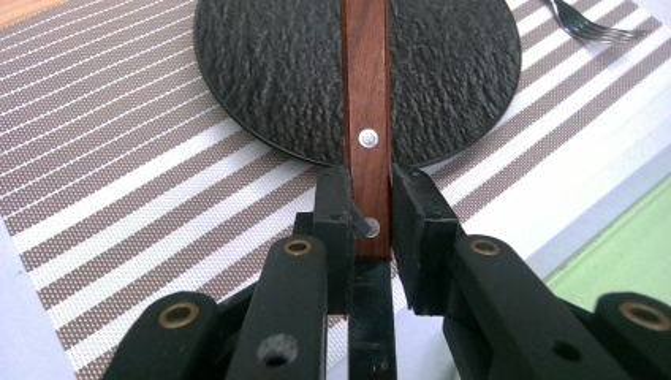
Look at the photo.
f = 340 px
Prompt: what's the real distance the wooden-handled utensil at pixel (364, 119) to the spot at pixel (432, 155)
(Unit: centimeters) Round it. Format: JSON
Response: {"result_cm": 10}

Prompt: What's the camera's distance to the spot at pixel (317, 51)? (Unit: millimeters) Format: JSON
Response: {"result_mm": 226}

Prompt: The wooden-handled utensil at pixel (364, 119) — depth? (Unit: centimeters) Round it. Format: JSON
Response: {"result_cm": 10}

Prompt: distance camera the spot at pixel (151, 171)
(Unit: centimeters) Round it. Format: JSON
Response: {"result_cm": 20}

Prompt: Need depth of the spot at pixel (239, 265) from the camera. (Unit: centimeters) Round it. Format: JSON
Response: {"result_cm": 18}

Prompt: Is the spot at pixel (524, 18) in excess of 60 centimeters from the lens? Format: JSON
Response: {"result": false}

